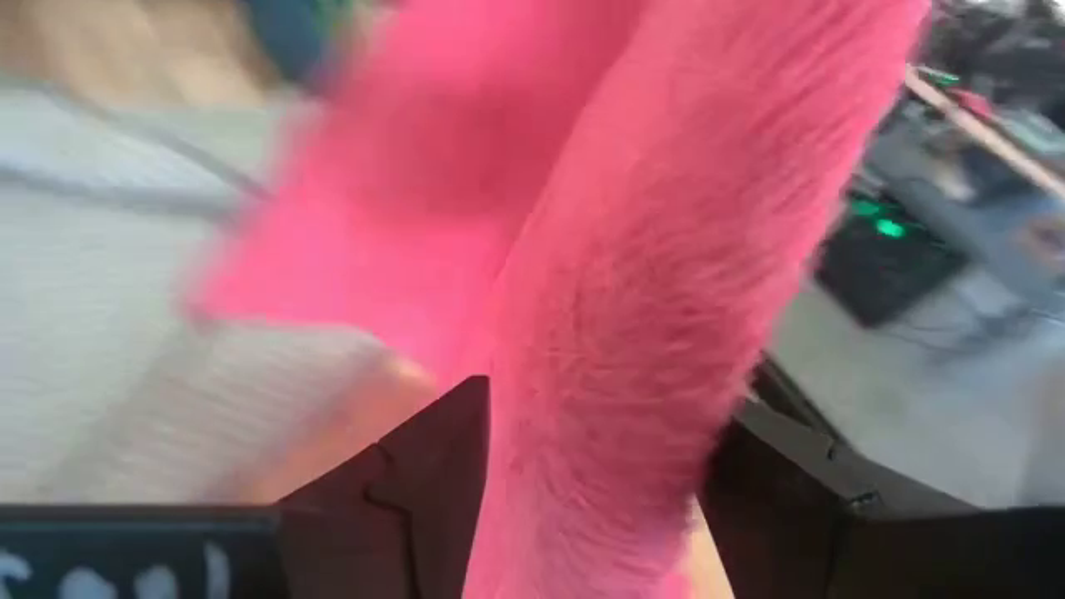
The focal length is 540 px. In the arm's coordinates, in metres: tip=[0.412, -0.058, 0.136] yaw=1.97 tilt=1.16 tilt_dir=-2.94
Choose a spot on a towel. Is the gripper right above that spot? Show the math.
Towel: at (668, 250)
Where the gripper would land: (587, 395)
Gap right in the image ≈ -0.009 m (measured in the arm's xy plane; from this camera angle, the point appears right of the landing spot)
Gap up in the image ≈ -0.001 m
Image right, in the arm's axes = (cos(yaw), sin(yaw)) = (cos(1.97), sin(1.97)) = (-0.389, 0.921)
Image up, in the arm's axes = (-sin(yaw), cos(yaw)) = (-0.921, -0.389)
Move = gap right · image right + gap up · image up = -0.009 · (-0.389, 0.921) + (-0.001) · (-0.921, -0.389) = (0.004, -0.008) m
New position = tip + move = (0.412, -0.058) + (0.004, -0.008) = (0.416, -0.066) m
Distance to move = √(0.004² + (-0.008)²) = 0.009 m
Lined up (within 0.02 m)? 0.009 < 0.02, so yes
